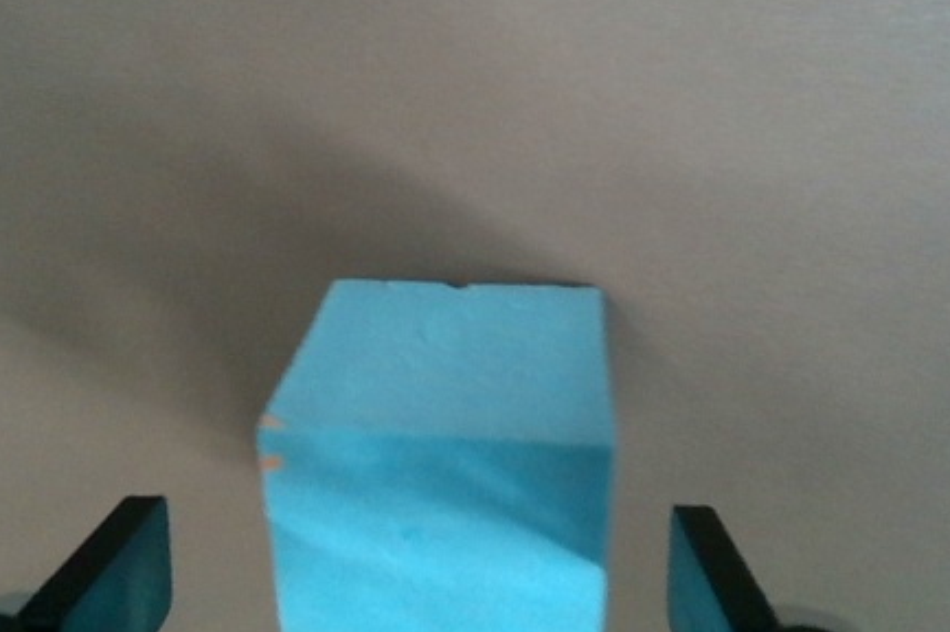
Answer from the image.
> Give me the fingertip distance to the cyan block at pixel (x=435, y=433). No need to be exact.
About 0.04 metres straight-line.
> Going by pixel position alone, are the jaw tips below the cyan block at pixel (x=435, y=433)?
Yes.
